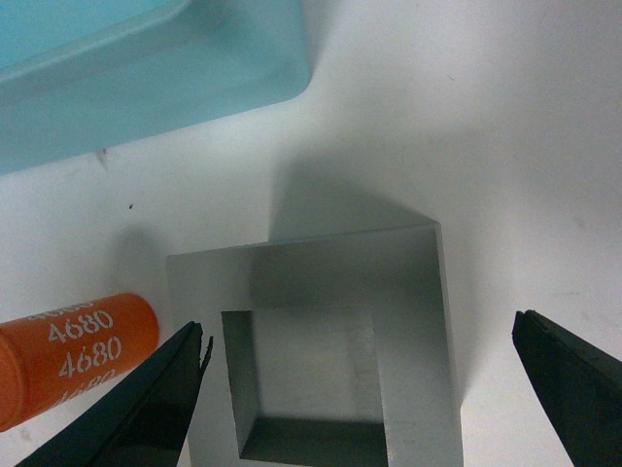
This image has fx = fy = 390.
Direction to move the cylinder at (73,355) so it's aligned with the gripper (right/left, image frame)?
Answer:
Right.
Hey, the gripper's getting a bit close to the square-recess cube at (398,291) — which way should it scoot sideways to back off?
Answer:
Left.
Compared with the cylinder at (73,355), is the square-recess cube at (398,291) farther from the camera or closer to it?
Answer:
Closer.
